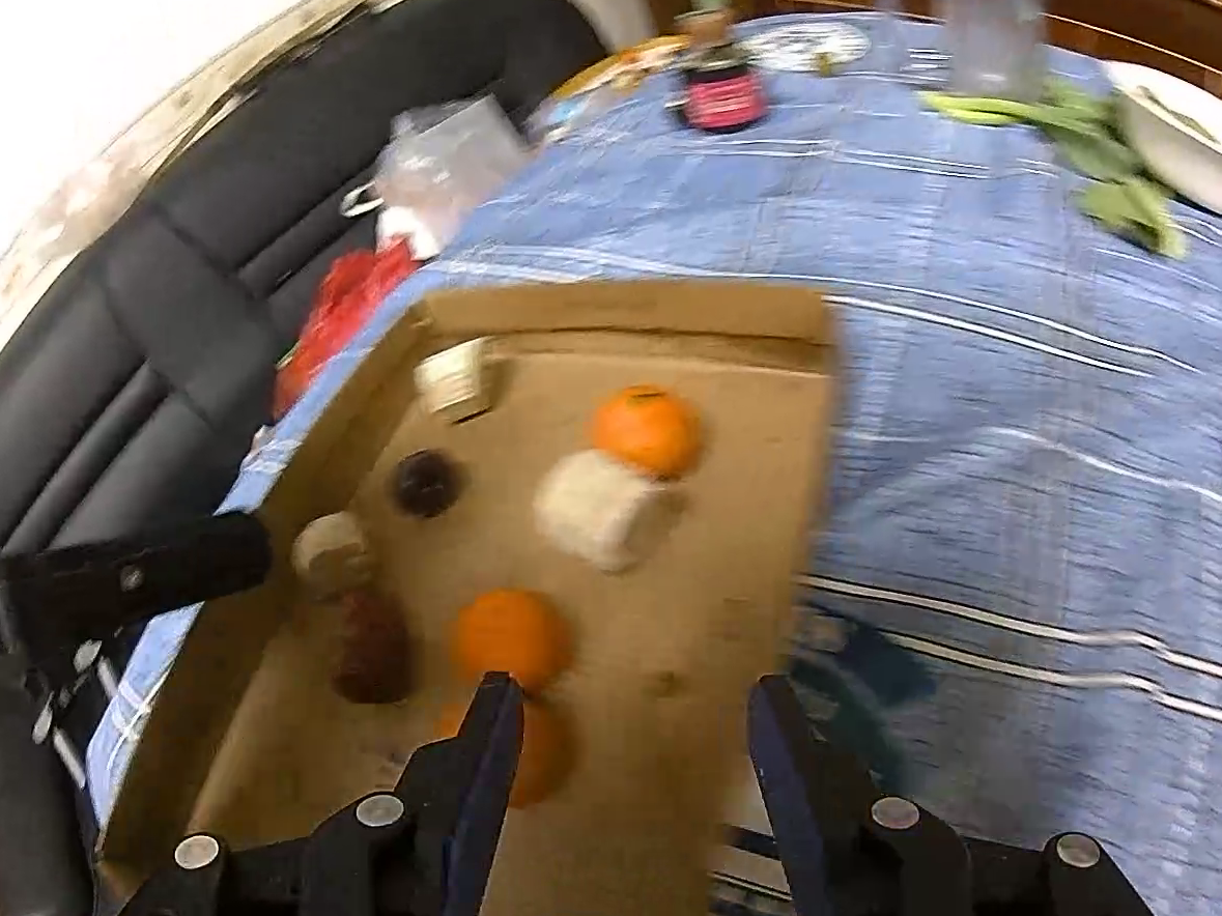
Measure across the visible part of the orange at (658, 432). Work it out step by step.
Physical size ≈ 3.8 cm
Edge pixels: (602, 404), (698, 452)
Size in pixels = √((698 − 602)² + (452 − 404)²) = 107 px
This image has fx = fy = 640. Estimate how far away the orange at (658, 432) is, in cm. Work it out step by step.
Depth = focal length × physical size ÷ size in pixels = 640 × 3.8 ÷ 107 = 22.7 cm
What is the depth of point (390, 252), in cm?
68.0
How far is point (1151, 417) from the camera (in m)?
0.19
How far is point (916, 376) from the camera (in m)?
0.23
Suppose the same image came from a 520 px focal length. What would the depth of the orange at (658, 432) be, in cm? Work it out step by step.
Depth = focal length × physical size ÷ size in pixels = 520 × 3.8 ÷ 107 = 18.5 cm
